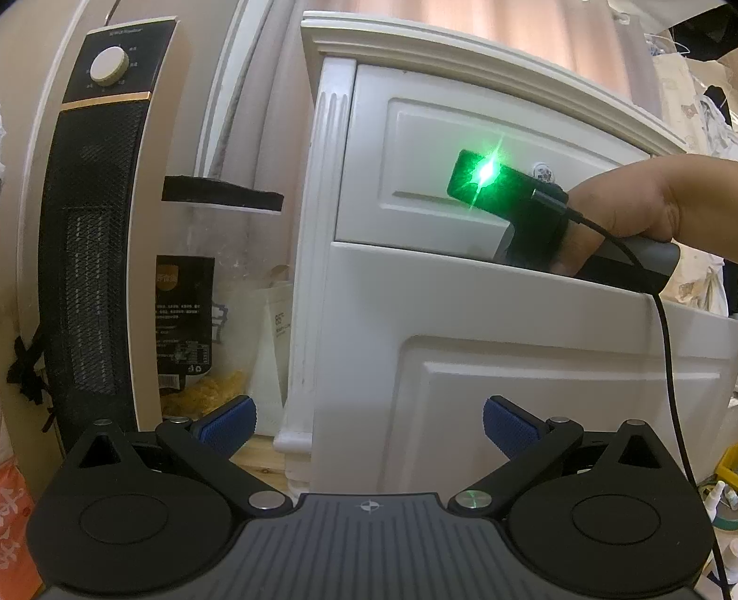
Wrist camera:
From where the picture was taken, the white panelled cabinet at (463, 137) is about 314 millimeters away.
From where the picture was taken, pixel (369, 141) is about 309 millimeters away.
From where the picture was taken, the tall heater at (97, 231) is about 232 millimeters away.
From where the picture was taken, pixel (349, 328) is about 153 millimeters away.
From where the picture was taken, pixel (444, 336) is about 157 millimeters away.
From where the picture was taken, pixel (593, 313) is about 161 millimeters away.
